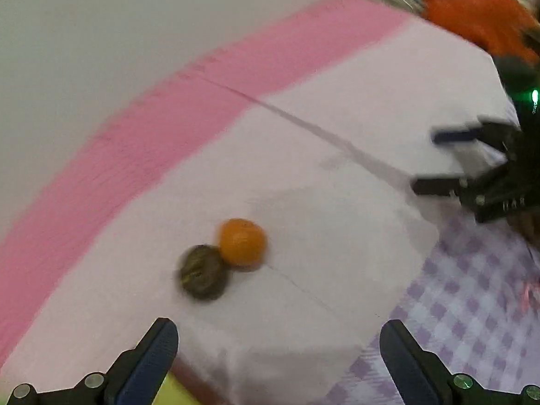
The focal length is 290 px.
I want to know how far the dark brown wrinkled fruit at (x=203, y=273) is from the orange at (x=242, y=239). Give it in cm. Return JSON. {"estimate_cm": 3.8}
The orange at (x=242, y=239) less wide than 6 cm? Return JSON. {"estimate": true}
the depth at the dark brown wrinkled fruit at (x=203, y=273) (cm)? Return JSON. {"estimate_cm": 20.5}
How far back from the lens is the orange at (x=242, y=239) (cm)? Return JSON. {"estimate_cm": 20.3}
